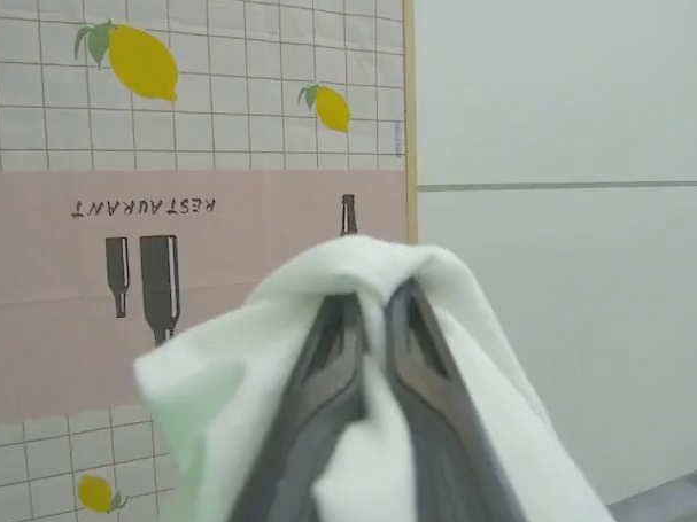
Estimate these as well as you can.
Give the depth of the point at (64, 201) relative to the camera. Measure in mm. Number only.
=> 628
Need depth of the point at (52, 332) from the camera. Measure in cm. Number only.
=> 61.8
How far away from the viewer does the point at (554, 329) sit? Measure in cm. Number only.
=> 121.7
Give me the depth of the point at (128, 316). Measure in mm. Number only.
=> 649
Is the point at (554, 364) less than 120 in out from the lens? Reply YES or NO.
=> YES.
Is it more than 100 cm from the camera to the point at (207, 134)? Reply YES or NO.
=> NO.
